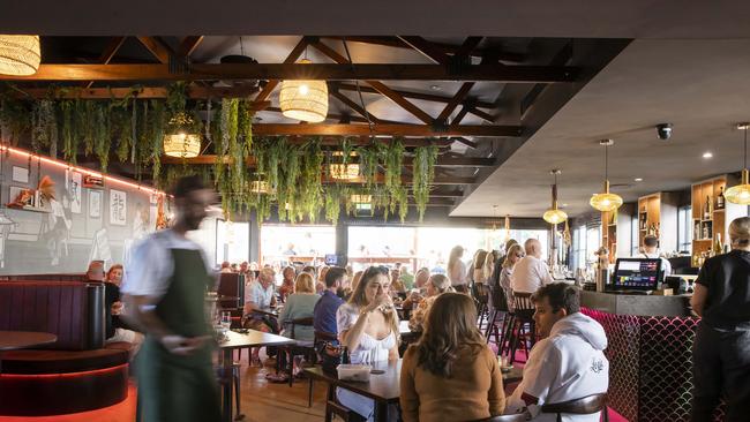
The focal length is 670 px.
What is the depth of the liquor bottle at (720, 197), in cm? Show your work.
Opposite edges: (721, 185), (719, 209)
Real size ≈ 38.6 cm
Size in the image = sqrt((721 - 719)^2 + (209 - 185)^2) = 24 px
Distance = focal length * real size / size in the image = 670 * 38.6 / 24 = 1077.6 cm
